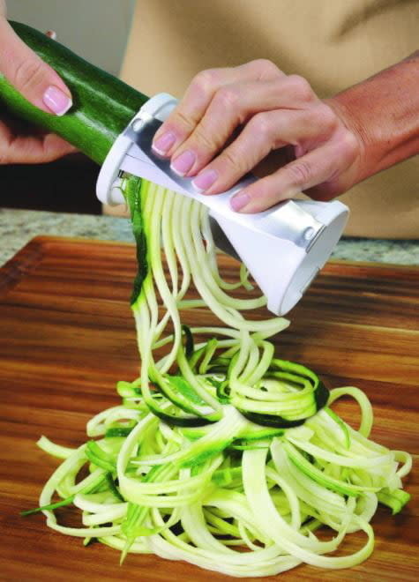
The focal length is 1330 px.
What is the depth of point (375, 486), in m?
0.780
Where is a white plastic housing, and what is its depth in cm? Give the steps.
Position in the image: (242, 231)
Opposite edges: (115, 143), (321, 266)
Span in the image = √((321 - 115)² + (266 - 143)²) = 240 px
True span ≈ 13.3 cm
Depth = focal length · true span / span in the image = 1330 · 13.3 / 240 = 73.7 cm
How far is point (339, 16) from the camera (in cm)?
102.1
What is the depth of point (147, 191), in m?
0.776
